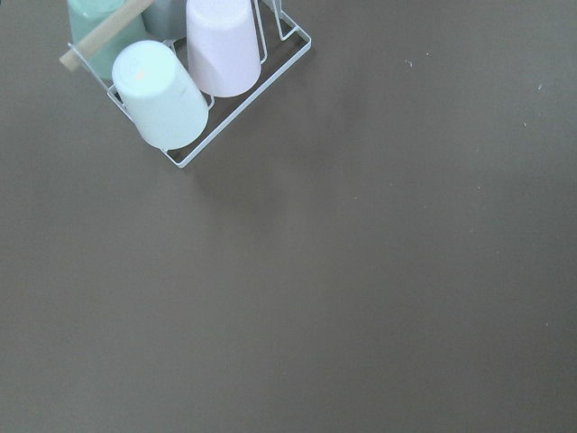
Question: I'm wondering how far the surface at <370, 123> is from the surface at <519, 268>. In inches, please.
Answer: ~9.9 in

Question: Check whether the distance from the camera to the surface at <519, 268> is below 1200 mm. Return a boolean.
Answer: True

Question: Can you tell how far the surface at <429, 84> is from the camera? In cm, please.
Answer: 53.9 cm or so.

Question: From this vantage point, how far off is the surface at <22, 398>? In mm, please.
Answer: Depth: 474 mm.

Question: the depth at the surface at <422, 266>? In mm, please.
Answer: Around 498 mm.

